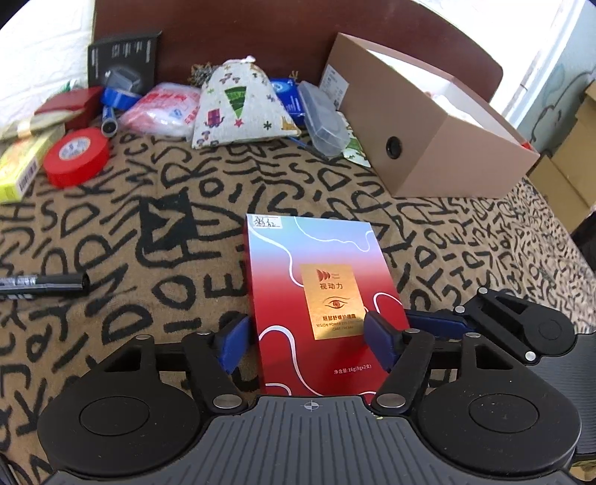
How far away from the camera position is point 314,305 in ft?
0.504

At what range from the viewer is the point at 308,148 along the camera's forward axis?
31.0cm

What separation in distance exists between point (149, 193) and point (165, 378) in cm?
15.1

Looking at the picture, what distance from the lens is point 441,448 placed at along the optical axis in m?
0.042

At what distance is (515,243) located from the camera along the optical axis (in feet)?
1.110

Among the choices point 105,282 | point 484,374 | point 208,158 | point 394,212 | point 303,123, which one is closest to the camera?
point 484,374

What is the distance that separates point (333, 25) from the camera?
33.7 centimetres

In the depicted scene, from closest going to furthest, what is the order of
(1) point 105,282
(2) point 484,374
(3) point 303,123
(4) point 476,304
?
(2) point 484,374 < (1) point 105,282 < (4) point 476,304 < (3) point 303,123

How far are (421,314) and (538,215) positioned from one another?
1.892 ft

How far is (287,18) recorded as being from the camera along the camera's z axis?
1.014ft

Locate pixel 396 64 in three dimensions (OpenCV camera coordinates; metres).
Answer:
(0.163, -0.349, 0.416)

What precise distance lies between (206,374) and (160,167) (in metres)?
0.217

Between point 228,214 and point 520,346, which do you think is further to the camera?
point 228,214

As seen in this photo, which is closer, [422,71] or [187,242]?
[187,242]

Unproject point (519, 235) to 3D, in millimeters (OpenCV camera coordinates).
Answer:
(340, -26, 355)

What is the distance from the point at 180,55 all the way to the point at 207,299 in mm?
367

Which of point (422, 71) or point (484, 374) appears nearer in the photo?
point (484, 374)

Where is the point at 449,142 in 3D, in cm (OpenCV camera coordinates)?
(14.7, -11.5, 24.9)

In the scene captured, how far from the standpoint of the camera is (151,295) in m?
0.156

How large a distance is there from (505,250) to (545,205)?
463 mm

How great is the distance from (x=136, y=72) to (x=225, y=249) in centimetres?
30.0

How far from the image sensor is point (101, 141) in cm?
19.8

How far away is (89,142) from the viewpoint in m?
0.193
